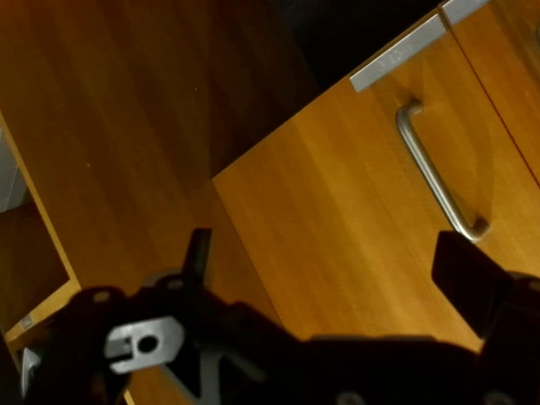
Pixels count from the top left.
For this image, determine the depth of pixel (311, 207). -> roughly 397 millimeters
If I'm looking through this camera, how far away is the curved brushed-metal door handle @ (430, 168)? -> roughly 277 millimeters
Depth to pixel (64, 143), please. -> roughly 401 millimeters
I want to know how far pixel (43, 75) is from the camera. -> roughly 413 millimeters
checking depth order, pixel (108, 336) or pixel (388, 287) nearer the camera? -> pixel (108, 336)
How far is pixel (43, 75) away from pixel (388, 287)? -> roughly 396 millimeters
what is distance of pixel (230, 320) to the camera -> roughly 92 millimeters
